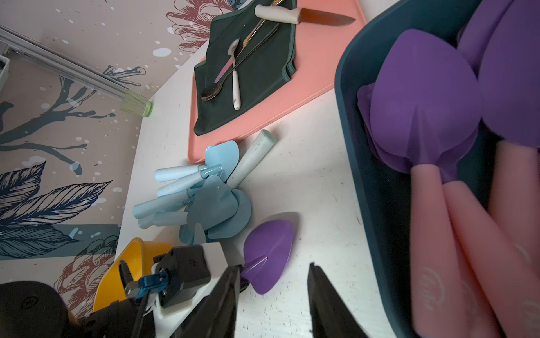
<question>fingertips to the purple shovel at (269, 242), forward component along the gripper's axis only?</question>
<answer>11.3 cm</answer>
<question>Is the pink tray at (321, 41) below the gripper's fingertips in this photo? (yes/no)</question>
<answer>no</answer>
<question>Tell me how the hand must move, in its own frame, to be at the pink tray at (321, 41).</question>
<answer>right: 7.0 cm, up: 11.7 cm, forward: 25.7 cm</answer>
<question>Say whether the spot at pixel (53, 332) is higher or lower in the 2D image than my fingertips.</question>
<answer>lower</answer>
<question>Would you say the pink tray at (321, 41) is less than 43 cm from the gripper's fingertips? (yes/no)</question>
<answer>yes</answer>
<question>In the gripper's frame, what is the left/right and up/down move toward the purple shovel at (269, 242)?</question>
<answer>left: 0.4 cm, down: 9.9 cm</answer>
